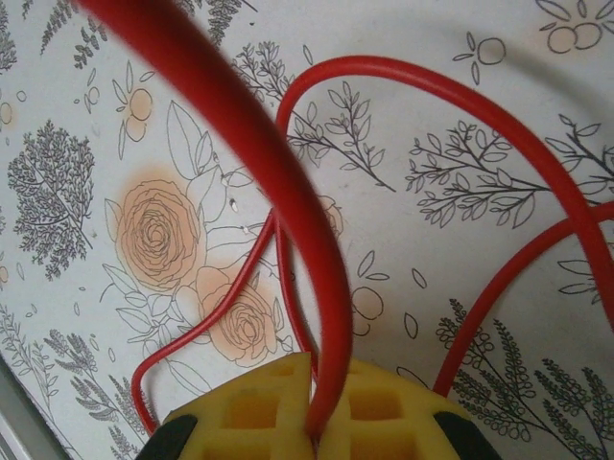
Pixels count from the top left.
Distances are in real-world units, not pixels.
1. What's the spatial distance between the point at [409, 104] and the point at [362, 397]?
The straight-line distance between the point at [409, 104] and the point at [362, 397] is 2.6 in.
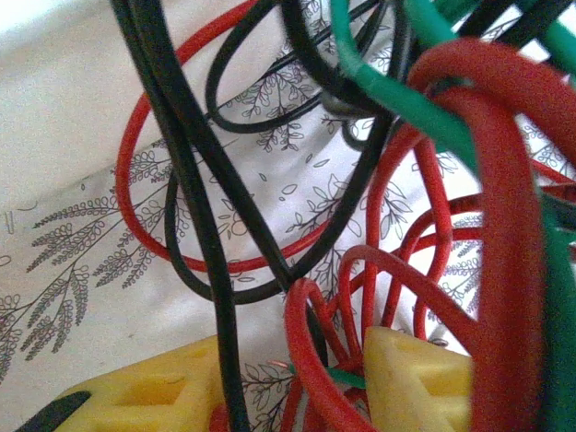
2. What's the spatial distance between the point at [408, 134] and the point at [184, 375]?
The straight-line distance between the point at [408, 134] and the point at [184, 375] is 2.5 in.
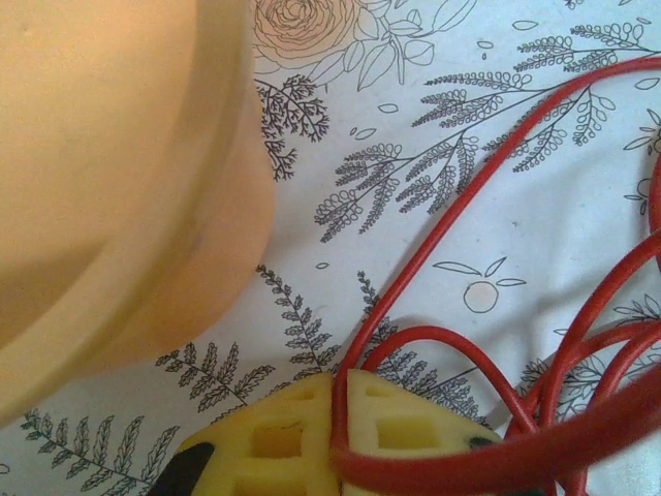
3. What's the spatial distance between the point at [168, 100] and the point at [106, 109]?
The straight-line distance between the point at [168, 100] and the point at [106, 109] is 0.8 in.
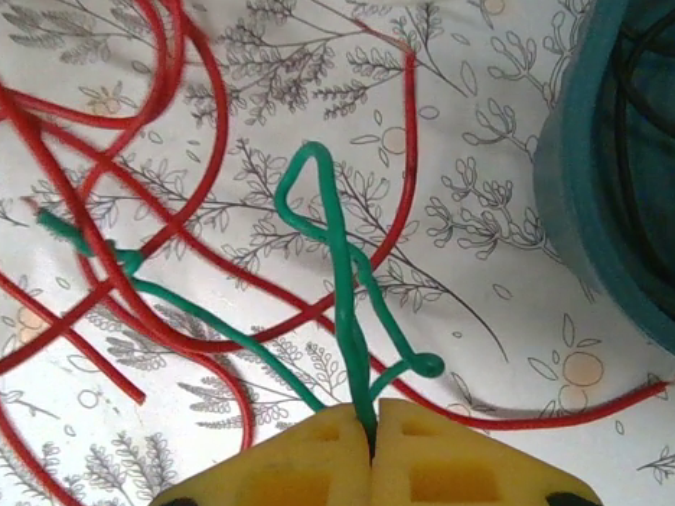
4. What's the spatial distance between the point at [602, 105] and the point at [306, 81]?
The straight-line distance between the point at [602, 105] and the point at [306, 81] is 3.7 in.
